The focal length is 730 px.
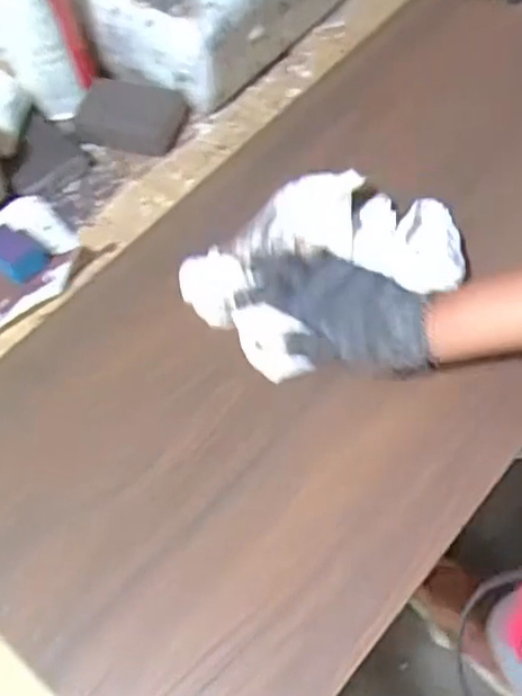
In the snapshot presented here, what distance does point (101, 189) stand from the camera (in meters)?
0.744

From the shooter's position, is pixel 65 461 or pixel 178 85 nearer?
pixel 65 461

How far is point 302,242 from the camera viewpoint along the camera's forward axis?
0.624m

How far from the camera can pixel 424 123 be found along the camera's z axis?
0.737 metres

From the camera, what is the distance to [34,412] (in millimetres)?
567

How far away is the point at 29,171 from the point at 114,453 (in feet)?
1.130

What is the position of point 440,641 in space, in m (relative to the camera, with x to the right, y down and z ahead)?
(0.310, 0.508, 1.243)

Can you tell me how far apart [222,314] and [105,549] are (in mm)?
203

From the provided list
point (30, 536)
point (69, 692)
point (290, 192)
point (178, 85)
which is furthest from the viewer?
point (178, 85)

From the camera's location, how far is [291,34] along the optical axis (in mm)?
786

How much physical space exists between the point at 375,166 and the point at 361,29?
7.71 inches

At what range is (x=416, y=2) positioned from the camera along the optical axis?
0.816 metres

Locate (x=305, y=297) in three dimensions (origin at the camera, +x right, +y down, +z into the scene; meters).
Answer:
(0.033, -0.037, 0.545)

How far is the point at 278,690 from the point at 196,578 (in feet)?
0.283

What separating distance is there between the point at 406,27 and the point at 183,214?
1.015 feet

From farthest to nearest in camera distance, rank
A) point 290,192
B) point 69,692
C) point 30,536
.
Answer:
point 290,192
point 30,536
point 69,692

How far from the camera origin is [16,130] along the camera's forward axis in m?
0.738

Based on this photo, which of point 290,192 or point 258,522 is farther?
point 290,192

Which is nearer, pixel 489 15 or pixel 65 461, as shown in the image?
pixel 65 461

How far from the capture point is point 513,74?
2.436ft

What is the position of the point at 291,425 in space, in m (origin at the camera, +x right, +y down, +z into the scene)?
(0.023, 0.057, 0.540)

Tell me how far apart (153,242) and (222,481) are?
0.252 meters

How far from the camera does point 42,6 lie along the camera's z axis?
0.702m
